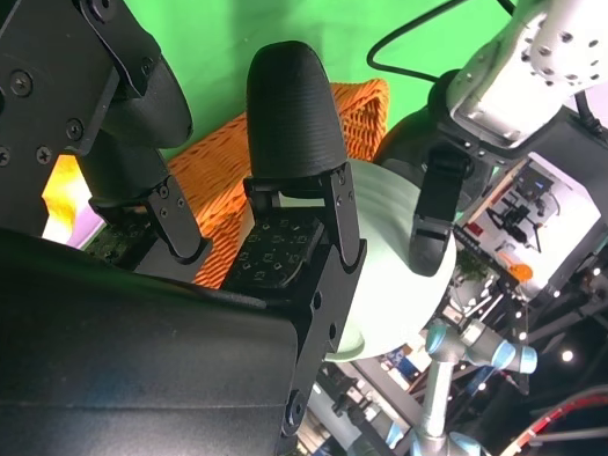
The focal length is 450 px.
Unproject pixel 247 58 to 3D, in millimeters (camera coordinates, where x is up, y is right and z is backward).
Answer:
(144, -48, -377)

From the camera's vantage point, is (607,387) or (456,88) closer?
(456,88)

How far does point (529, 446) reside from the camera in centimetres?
463.7

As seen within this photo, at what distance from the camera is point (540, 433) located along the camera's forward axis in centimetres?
456.5

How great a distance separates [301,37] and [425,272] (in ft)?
0.792

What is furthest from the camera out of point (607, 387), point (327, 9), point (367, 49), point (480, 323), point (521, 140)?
point (607, 387)

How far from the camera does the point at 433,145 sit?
14.20 inches

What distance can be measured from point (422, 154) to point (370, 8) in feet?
0.625

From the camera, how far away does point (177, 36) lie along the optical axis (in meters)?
0.309

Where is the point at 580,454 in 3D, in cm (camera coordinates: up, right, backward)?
(-212.0, 259.0, -417.0)

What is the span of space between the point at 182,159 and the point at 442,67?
550mm

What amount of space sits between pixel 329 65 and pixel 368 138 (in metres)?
0.097

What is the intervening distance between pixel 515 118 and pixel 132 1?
259 mm

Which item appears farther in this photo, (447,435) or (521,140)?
(447,435)

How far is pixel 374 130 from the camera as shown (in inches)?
20.53

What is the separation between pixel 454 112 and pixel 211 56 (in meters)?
0.191

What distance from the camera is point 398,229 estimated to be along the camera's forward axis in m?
0.371

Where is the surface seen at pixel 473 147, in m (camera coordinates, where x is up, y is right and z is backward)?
(0.061, 0.128, -0.335)

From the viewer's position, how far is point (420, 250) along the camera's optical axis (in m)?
0.361

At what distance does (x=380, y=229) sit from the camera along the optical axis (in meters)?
0.370

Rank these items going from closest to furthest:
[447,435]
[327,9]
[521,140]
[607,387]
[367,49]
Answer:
[521,140] → [327,9] → [367,49] → [447,435] → [607,387]

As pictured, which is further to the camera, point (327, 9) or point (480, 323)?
point (480, 323)

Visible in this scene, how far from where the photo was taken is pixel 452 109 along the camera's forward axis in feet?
1.083
